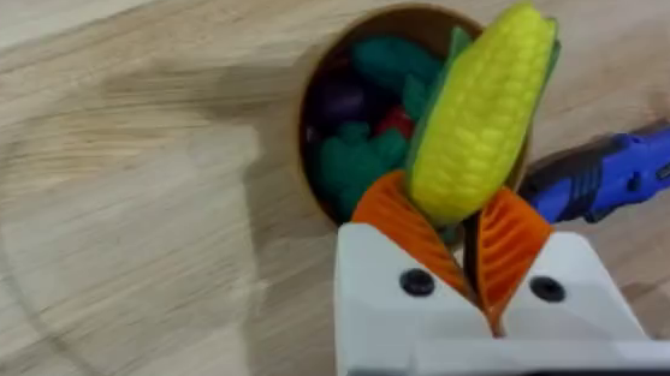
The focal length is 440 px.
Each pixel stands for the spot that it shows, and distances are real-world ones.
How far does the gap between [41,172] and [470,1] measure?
0.994 feet

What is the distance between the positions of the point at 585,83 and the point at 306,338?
0.937 feet

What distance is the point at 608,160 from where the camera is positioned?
0.320m

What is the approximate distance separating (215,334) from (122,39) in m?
0.193

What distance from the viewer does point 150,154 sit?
0.877ft

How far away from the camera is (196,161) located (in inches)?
10.80

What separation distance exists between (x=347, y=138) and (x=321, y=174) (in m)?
0.026

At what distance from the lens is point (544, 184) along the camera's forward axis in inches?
12.30

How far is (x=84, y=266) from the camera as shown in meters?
0.260

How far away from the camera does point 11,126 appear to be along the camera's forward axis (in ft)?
0.813

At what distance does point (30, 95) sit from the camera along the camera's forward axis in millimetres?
250

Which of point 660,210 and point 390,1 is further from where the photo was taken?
point 660,210

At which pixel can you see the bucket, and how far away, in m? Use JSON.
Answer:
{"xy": [318, 95], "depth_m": 0.266}

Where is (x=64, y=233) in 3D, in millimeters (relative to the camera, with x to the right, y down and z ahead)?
(-161, 27, 257)

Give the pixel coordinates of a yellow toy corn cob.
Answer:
(484,113)

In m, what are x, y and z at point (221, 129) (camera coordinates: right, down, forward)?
(-0.072, -0.037, 0.277)

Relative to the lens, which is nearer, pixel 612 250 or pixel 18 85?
pixel 18 85

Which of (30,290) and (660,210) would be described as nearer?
(30,290)

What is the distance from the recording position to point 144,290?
0.270m
